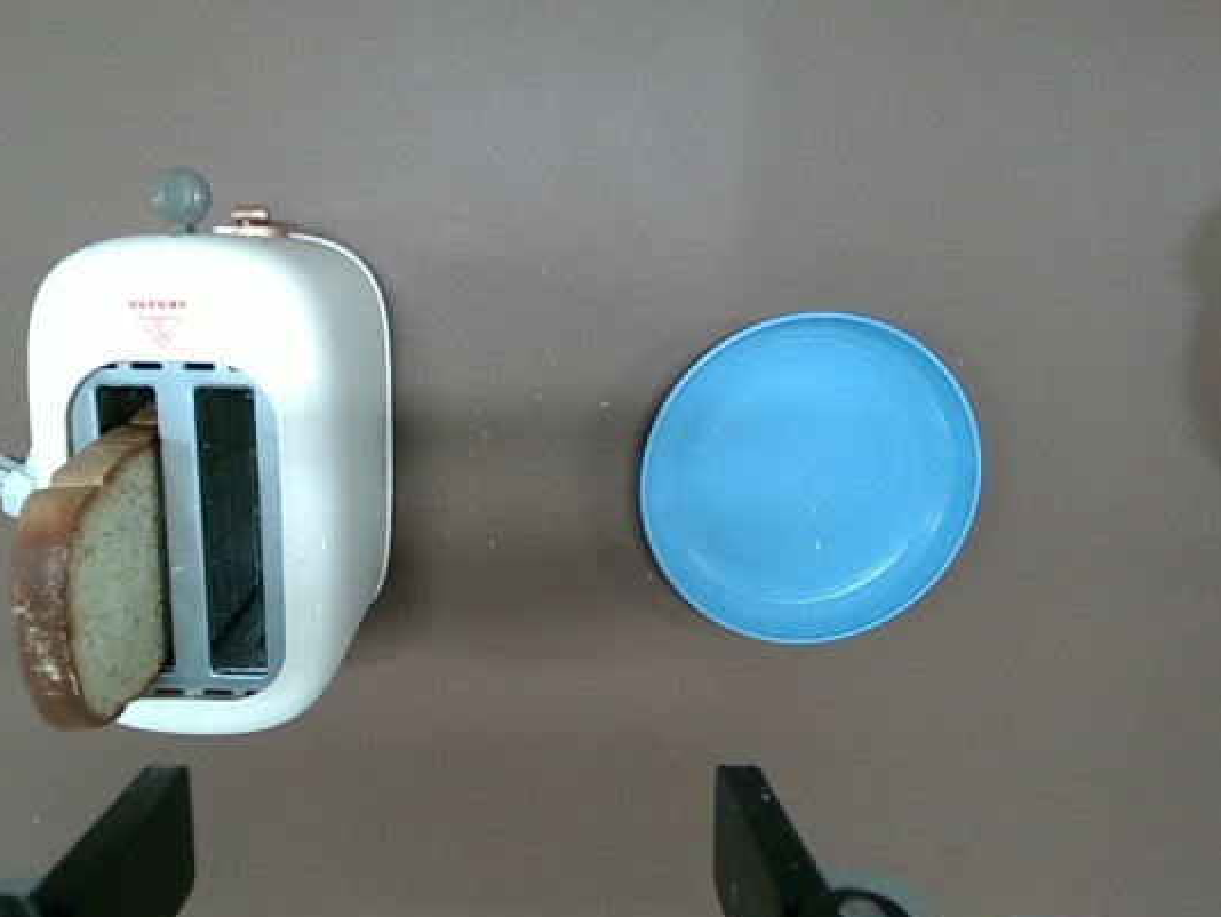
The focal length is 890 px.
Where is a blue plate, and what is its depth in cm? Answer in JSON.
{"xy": [808, 476], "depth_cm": 53.1}
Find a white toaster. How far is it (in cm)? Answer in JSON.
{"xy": [325, 442], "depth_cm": 37.9}
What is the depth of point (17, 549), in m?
0.304
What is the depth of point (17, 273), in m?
0.514
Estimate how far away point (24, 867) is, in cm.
60.1
